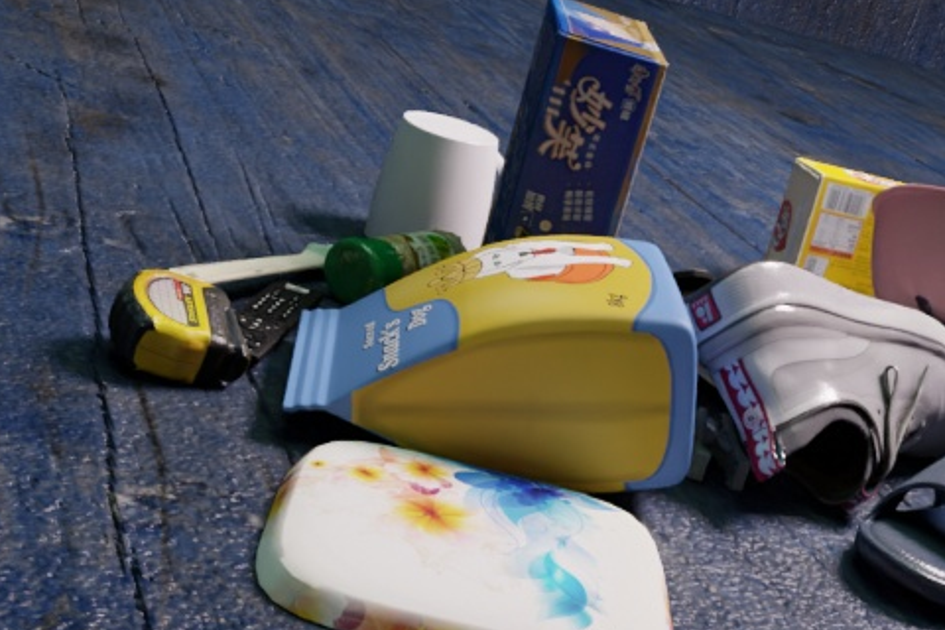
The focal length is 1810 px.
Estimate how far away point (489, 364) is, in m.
0.92
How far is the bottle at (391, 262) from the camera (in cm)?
114.9
